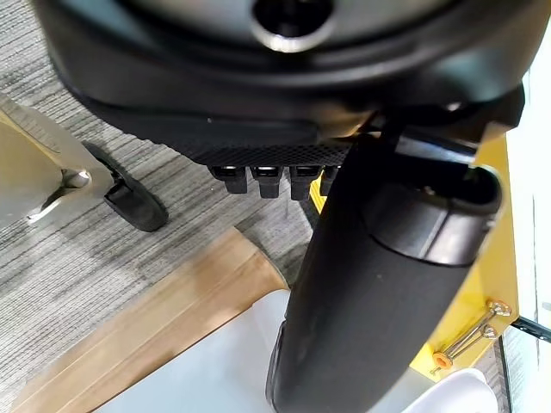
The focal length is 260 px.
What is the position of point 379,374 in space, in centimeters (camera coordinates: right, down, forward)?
(2.6, 4.6, 7.6)

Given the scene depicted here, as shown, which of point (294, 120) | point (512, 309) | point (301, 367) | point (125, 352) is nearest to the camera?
point (294, 120)

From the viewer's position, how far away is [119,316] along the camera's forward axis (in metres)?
0.51

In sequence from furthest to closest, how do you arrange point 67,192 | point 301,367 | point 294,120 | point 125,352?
point 125,352, point 67,192, point 301,367, point 294,120

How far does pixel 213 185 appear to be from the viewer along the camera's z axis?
0.54m

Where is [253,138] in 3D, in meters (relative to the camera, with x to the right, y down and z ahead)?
(-0.008, -0.019, 0.061)

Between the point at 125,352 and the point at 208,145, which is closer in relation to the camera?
the point at 208,145

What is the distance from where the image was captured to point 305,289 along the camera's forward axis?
74mm

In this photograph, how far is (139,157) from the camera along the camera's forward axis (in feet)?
1.61

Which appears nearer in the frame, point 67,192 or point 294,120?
point 294,120

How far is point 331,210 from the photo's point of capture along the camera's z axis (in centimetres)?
6.6

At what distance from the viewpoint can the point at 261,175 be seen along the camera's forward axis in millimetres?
171

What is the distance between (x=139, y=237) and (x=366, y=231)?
56.4 centimetres

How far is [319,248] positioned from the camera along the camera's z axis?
0.07 metres

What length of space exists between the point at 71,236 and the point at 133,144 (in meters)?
0.21

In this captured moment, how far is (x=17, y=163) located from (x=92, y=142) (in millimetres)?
373

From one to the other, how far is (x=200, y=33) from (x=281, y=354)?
9.1 cm

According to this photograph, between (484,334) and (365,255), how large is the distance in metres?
0.85

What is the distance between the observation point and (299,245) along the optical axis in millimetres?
633

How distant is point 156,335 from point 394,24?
1.539ft

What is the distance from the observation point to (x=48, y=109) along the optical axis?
430 millimetres

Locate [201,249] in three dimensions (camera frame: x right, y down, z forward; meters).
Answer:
(-0.187, 0.065, 0.555)
